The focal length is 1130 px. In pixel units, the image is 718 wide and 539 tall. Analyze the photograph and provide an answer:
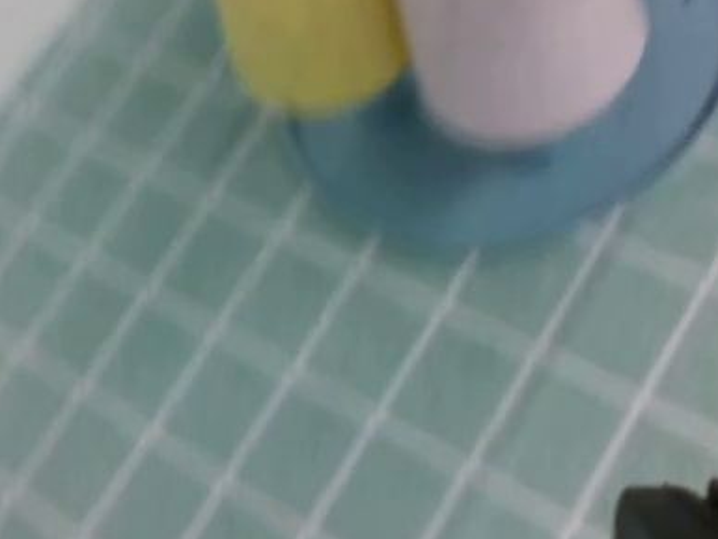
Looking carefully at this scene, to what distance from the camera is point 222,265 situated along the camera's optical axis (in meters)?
0.45

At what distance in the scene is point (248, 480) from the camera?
1.321 ft

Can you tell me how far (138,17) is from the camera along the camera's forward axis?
0.53m

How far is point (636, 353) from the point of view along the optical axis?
39.3 centimetres

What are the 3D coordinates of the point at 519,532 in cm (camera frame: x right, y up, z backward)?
(5.2, -8.5, -37.3)

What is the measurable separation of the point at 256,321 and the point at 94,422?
7.3 cm

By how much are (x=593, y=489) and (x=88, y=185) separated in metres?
0.24

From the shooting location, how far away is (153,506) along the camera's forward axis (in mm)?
407

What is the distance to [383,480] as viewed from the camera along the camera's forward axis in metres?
0.39

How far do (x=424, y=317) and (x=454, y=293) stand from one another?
0.01 m

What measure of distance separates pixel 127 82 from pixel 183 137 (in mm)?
46

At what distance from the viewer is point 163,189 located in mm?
473

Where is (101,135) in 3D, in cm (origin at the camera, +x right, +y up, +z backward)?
(-11.4, 5.9, -49.5)

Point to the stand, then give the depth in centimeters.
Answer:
[677,94], 43.6 centimeters

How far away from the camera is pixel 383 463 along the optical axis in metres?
0.40
